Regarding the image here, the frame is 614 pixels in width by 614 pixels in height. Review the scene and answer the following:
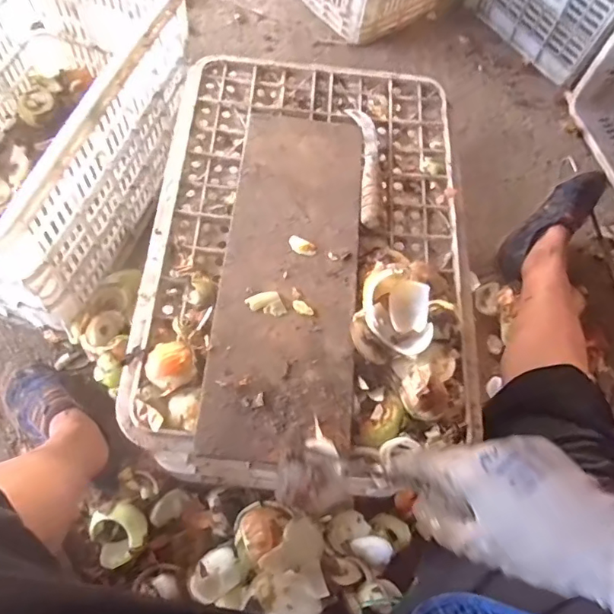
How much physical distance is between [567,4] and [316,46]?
0.466 meters

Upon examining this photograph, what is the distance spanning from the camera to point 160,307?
0.496 metres

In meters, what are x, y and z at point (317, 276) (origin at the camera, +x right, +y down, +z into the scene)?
(0.011, -0.031, 0.511)

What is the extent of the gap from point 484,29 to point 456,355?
36.33 inches

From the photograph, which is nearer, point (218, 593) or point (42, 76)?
point (218, 593)

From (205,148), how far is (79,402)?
16.80 inches

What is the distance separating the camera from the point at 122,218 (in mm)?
767

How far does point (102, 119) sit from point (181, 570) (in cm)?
58.8

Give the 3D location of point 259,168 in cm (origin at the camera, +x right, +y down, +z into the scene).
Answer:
(-5.5, -15.9, 57.5)

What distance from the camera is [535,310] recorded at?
2.291 feet

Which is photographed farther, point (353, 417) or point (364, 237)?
point (364, 237)

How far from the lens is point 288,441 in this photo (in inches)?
16.77

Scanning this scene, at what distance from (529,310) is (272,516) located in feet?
1.466

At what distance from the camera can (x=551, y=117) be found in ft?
3.387

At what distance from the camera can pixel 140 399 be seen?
442 mm

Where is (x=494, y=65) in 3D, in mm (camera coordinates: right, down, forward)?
(393, -509, 1085)

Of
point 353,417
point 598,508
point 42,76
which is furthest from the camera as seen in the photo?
point 42,76

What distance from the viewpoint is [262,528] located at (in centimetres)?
57.4

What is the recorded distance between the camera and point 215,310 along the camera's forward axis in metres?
0.491

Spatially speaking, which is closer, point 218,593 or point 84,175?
point 218,593

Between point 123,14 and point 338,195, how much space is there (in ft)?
1.695

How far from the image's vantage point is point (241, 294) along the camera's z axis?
50.2cm

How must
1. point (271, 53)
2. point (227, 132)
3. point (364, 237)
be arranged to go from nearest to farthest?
point (364, 237) < point (227, 132) < point (271, 53)
